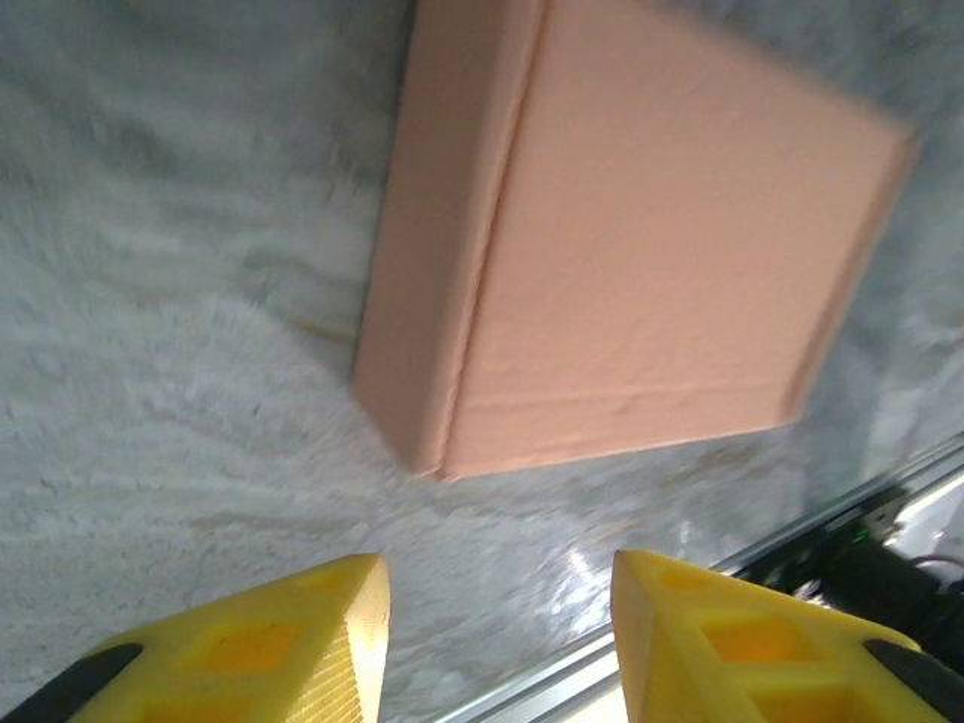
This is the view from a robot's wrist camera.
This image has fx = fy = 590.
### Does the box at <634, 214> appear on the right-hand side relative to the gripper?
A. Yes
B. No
A.

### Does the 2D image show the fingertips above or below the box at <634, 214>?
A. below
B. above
A.

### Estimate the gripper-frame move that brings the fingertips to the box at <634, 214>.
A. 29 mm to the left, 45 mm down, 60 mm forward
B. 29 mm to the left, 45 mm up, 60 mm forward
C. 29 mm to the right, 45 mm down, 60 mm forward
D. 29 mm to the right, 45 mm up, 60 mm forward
D.

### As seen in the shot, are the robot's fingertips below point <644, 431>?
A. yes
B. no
A.

